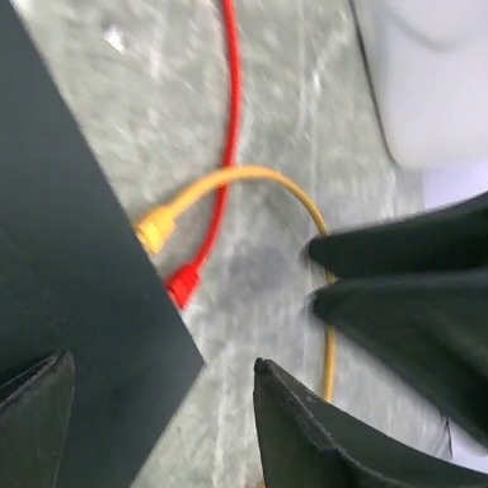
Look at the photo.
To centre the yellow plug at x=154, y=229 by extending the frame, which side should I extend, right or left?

Left

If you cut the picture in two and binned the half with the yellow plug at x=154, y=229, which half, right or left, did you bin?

Left

